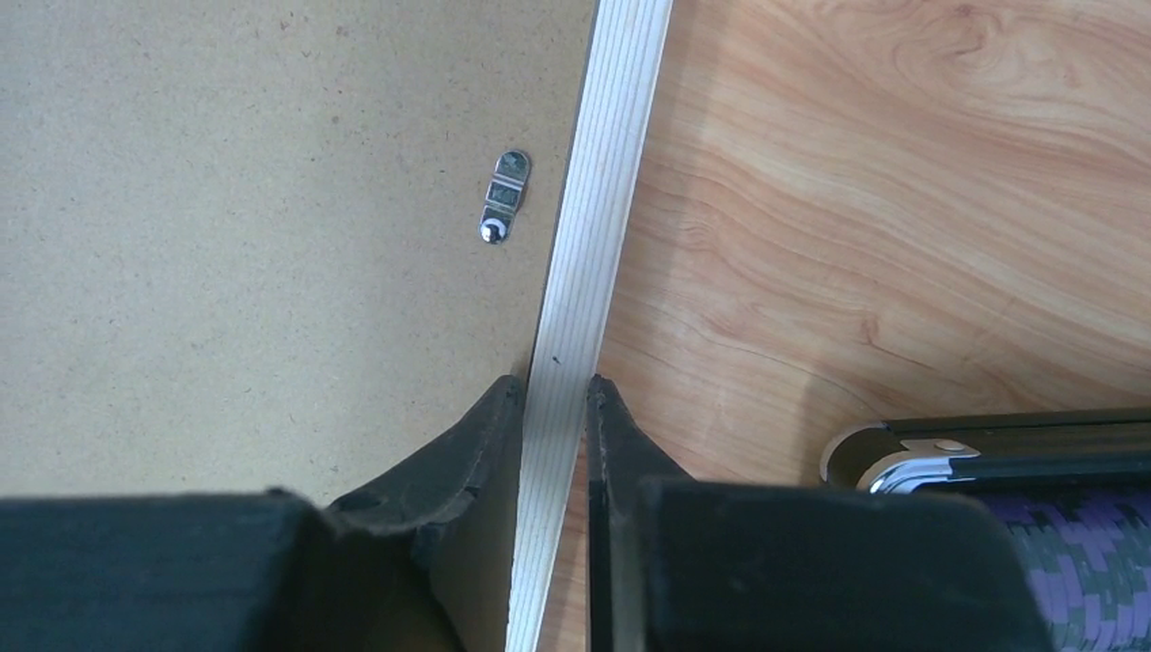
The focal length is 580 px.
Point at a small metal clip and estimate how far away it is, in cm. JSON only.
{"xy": [513, 166], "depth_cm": 13.9}
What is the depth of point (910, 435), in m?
0.142
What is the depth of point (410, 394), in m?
0.155
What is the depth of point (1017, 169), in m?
0.147
